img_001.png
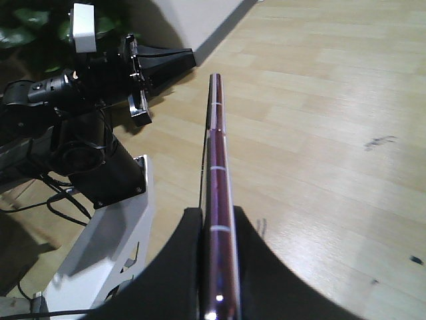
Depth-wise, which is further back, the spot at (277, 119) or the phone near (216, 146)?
The spot at (277, 119).
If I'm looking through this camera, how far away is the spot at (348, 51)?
Approximately 180 centimetres.
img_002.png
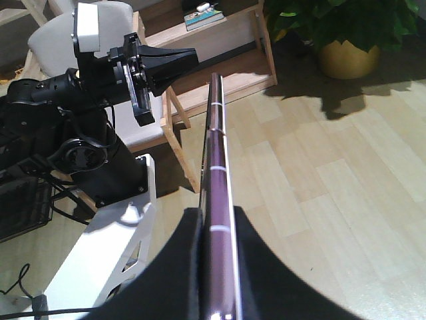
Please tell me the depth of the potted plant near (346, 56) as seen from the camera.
Approximately 159 centimetres.
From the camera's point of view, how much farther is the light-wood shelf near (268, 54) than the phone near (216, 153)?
Approximately 159 centimetres.
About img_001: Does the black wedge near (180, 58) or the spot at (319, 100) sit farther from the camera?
The spot at (319, 100).
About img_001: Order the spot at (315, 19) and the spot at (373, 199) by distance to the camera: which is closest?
The spot at (373, 199).
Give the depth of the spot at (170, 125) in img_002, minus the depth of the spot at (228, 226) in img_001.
120 centimetres.
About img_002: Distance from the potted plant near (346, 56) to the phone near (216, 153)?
Approximately 165 centimetres.
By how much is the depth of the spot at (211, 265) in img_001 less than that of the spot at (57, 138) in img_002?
33 centimetres.
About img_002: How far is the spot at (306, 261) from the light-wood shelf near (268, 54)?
Approximately 104 centimetres.
